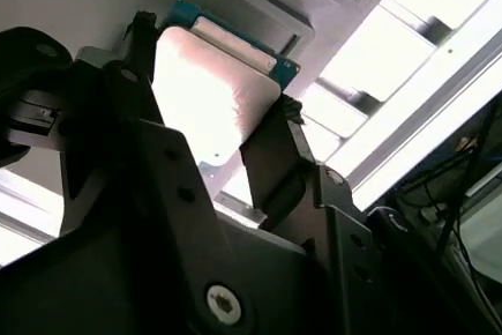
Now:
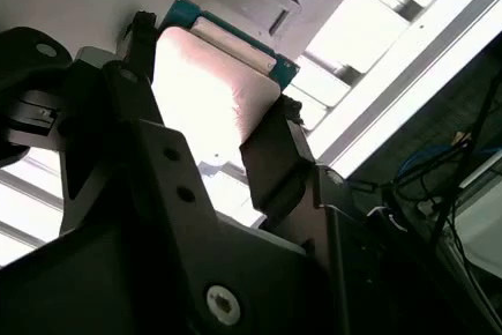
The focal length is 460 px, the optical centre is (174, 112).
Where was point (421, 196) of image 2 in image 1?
[425, 203]
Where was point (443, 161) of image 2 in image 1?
[448, 167]
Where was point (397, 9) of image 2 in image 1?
[421, 30]
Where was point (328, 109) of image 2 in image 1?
[342, 140]
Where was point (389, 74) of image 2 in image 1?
[411, 102]
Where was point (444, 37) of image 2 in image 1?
[475, 62]
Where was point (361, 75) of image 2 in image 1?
[379, 104]
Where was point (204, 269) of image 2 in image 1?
on the gripper
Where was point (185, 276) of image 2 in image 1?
on the gripper
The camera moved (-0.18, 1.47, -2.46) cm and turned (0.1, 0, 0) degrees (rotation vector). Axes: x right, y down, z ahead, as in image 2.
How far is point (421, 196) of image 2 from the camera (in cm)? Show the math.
Same point in image 1: (425, 203)
Lens distortion: small
Corrected for the turn = (425, 203) rotated by (-0.1, 0, 0) degrees = (425, 204)
Disparity in y = 204 − 196 = 8 px, too small to triangulate
Depth ≈ 120.8 cm
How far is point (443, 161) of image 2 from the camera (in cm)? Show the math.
Same point in image 1: (448, 167)
Lens distortion: small
Corrected for the turn = (448, 167) rotated by (-0.1, 0, 0) degrees = (448, 168)
Disparity in y = 168 − 161 = 7 px, too small to triangulate
Depth ≈ 109.5 cm
